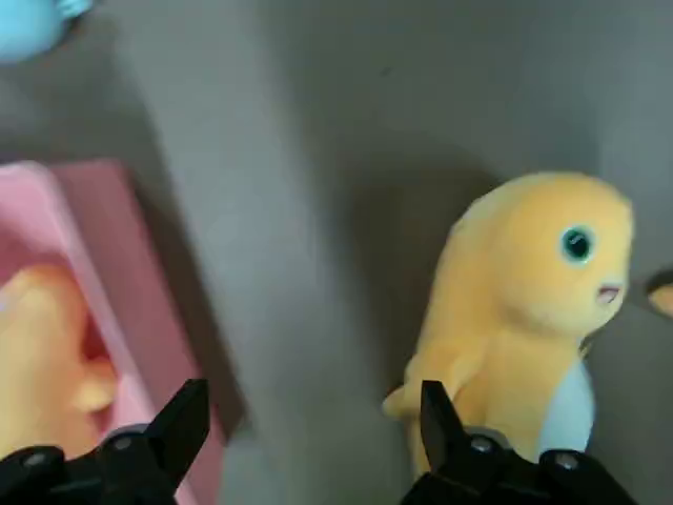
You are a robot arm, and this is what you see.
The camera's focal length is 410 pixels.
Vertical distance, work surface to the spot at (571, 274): 11.6 cm.
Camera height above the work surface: 32.6 cm.
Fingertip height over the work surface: 19.8 cm.
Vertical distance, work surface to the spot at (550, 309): 11.8 cm.
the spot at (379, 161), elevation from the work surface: 0.0 cm.
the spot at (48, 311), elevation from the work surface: 11.1 cm.
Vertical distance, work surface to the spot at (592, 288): 11.7 cm.
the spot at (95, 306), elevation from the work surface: 10.0 cm.
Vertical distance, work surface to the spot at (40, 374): 13.4 cm.
